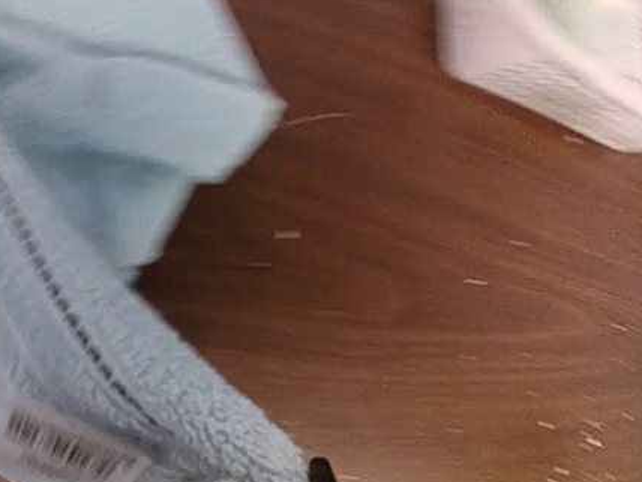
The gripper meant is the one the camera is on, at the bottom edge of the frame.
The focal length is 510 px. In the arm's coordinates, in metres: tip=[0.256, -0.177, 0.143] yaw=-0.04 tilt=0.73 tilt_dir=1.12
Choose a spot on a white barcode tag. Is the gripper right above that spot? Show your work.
White barcode tag: pixel (56, 445)
Going straight down, the gripper lands at: (186, 399)
Gap right in the picture ≈ -0.054 m
Gap up in the picture ≈ -0.009 m
Picture right, in the arm's axes = (cos(yaw), sin(yaw)) = (cos(-0.04), sin(-0.04)) = (0.999, -0.040)
Picture up, in the arm's axes = (-sin(yaw), cos(yaw)) = (0.040, 0.999)
Move = gap right * picture right + gap up * picture up = -0.054 * (0.999, -0.040) + (-0.009) * (0.040, 0.999) = (-0.054, -0.007) m
New position = tip + move = (0.256, -0.177) + (-0.054, -0.007) = (0.202, -0.184) m
Distance to move = sqrt((-0.054)^2 + (-0.007)^2) = 0.054 m
Lined up (within 0.02 m)? 0.054 >= 0.02, so no
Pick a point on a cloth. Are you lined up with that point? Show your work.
Cloth: pixel (23, 68)
Going straight down, the gripper lands at: (186, 399)
Gap right in the picture ≈ -0.090 m
Gap up in the picture ≈ 0.148 m
Picture right, in the arm's axes = (cos(yaw), sin(yaw)) = (cos(-0.04), sin(-0.04)) = (0.999, -0.040)
Picture up, in the arm's axes = (-sin(yaw), cos(yaw)) = (0.040, 0.999)
Move = gap right * picture right + gap up * picture up = -0.090 * (0.999, -0.040) + 0.148 * (0.040, 0.999) = (-0.084, 0.151) m
New position = tip + move = (0.256, -0.177) + (-0.084, 0.151) = (0.172, -0.026) m
Distance to move = sqrt((-0.084)^2 + 0.151^2) = 0.173 m
Lined up (within 0.02 m)? 0.173 >= 0.02, so no
